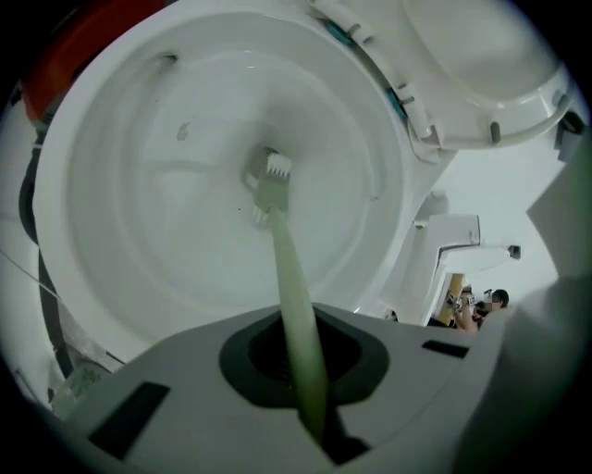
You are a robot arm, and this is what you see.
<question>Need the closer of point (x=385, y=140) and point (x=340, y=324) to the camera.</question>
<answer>Point (x=340, y=324)</answer>
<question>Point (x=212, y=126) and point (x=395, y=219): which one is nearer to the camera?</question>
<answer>Point (x=212, y=126)</answer>
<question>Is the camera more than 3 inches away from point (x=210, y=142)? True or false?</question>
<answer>True</answer>
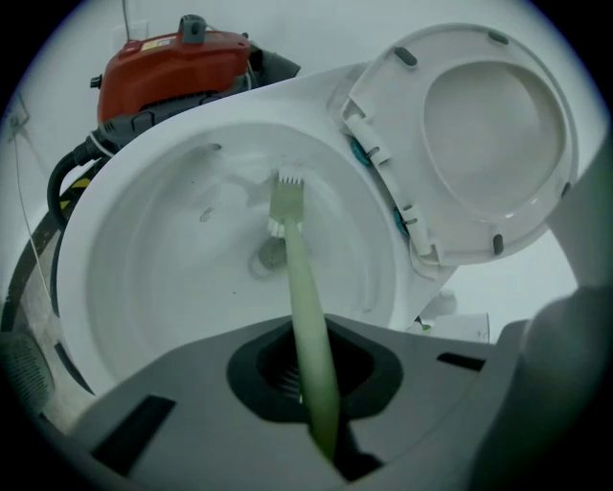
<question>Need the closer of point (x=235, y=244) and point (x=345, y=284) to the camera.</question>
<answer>Point (x=235, y=244)</answer>
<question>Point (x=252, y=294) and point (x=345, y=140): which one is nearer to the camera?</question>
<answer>Point (x=345, y=140)</answer>
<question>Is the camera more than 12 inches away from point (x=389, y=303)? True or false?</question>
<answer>False</answer>
